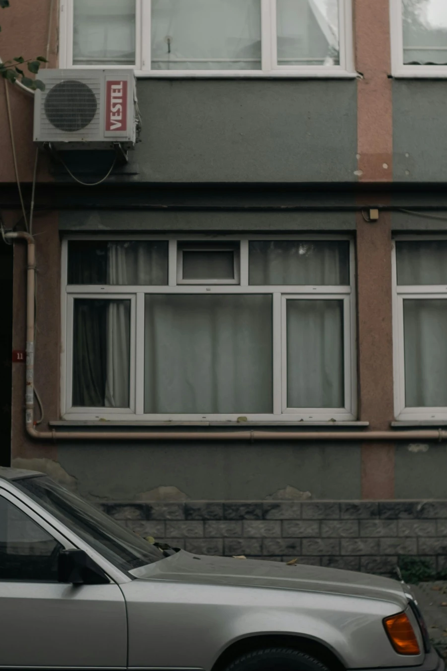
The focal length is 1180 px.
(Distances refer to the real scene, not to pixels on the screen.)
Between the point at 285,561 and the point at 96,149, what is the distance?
13.5 feet

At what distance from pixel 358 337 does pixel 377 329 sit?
19 cm

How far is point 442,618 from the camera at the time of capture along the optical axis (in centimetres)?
896

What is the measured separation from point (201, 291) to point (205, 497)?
1929mm

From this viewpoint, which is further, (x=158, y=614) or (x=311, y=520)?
(x=311, y=520)

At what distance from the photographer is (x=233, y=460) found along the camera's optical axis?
10852 mm

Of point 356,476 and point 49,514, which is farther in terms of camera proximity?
point 356,476

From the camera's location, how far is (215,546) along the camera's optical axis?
1069 centimetres

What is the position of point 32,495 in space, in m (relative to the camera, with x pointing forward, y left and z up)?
(5.71, 0.92, -0.77)

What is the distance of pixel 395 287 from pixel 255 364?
151 centimetres

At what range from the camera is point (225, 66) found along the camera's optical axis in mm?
11212

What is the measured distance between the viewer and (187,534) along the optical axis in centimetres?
1067

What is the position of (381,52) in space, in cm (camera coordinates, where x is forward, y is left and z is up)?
(1104, -148, 265)

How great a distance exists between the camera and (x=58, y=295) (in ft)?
36.1

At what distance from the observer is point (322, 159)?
10.9m

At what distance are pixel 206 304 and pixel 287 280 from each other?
804mm

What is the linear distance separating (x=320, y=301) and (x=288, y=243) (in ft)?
2.07

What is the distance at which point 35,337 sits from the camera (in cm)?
1094

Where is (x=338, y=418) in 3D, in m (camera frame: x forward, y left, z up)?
(11.09, -1.08, -0.77)

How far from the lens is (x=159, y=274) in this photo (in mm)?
11238
